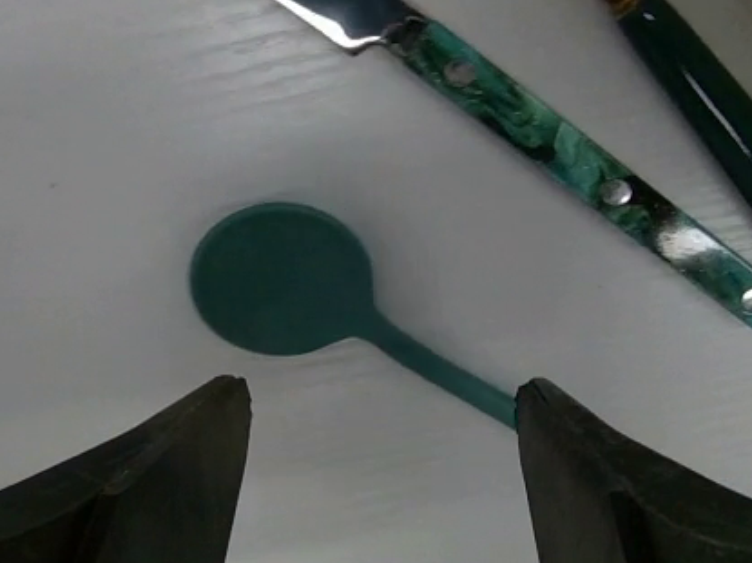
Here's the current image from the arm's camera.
Which way across the photo must the knife handle seen at (432,51) be dragged so that it reaches the teal spoon seen at (279,277)? Answer right or left.
left
Moving the knife handle seen at (432,51) toward the teal spoon seen at (279,277): up or down, as seen in the picture?
down
